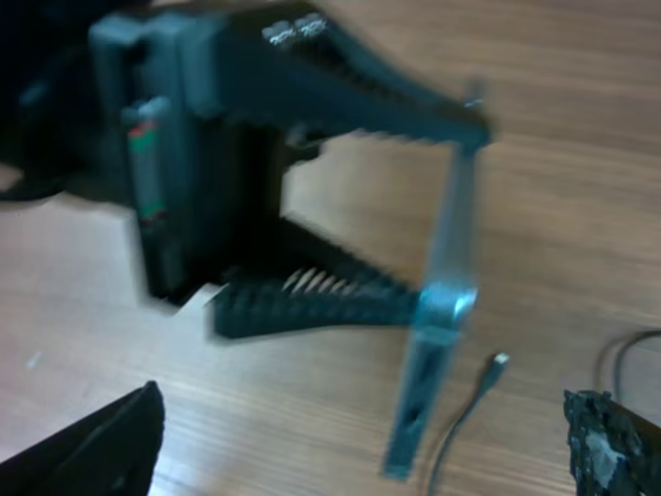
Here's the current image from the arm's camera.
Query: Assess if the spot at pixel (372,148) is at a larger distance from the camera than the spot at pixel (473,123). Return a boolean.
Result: true
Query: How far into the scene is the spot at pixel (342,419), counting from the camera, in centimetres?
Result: 40 centimetres
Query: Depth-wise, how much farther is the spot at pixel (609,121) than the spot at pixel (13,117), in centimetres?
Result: 24 centimetres
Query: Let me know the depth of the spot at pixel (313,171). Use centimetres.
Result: 45 centimetres
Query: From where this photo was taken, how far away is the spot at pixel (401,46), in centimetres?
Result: 45 centimetres
